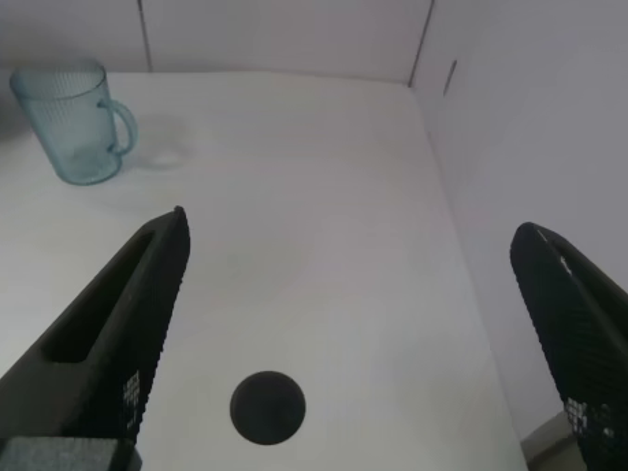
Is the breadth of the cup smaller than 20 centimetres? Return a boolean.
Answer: true
